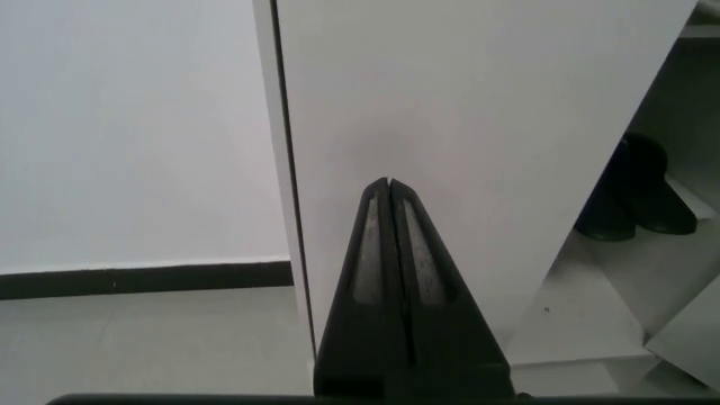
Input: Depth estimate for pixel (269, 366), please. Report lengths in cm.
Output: 58.5 centimeters.
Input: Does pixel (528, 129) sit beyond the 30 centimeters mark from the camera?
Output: Nope.
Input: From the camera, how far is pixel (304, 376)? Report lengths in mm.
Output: 572 millimeters.
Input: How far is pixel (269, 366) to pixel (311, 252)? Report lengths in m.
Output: 0.399 meters.
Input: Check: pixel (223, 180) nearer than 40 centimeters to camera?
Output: Nope.
